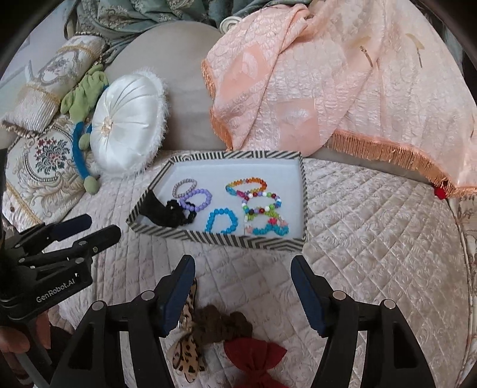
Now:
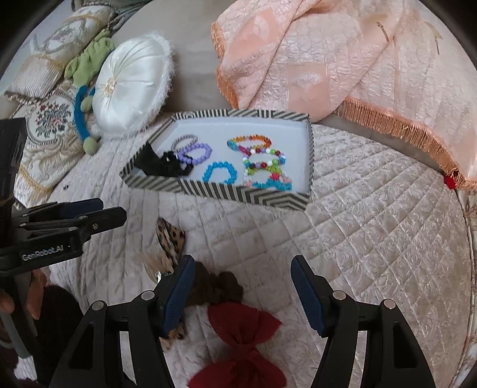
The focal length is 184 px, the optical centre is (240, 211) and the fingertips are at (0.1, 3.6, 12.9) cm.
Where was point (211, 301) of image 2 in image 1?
[226, 339]
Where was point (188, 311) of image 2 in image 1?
[206, 347]
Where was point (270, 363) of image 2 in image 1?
[280, 384]
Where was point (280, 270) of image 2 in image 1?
[282, 306]
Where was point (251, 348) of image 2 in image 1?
[263, 372]
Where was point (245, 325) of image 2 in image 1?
[256, 354]
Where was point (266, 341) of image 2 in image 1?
[275, 366]
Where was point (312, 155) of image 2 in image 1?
[306, 195]
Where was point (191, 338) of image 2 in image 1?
[211, 369]
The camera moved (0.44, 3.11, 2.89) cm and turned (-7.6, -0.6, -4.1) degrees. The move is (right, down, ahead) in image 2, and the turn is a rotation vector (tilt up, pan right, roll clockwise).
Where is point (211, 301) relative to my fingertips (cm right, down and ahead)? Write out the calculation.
Same point in image 1: (226, 339)
Lens distortion: too large to triangulate
Depth ≈ 15.3 cm
Right of the camera ≈ -2.6 cm
Down from the camera ≈ 8.2 cm
Offset = (right, down, depth) - fingertips = (-2.6, 8.2, 15.3) - (0.1, 3.6, 12.9) = (-2.7, 4.6, 2.4) cm
Would the fingertips close on that exact spot? no
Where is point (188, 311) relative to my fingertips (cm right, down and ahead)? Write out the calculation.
Same point in image 1: (206, 347)
Lens distortion: too large to triangulate
Depth ≈ 17.2 cm
Right of the camera ≈ -5.6 cm
Down from the camera ≈ 10.7 cm
Offset = (right, down, depth) - fingertips = (-5.6, 10.7, 17.2) - (0.1, 3.6, 12.9) = (-5.7, 7.1, 4.3) cm
Would the fingertips close on that exact spot? no
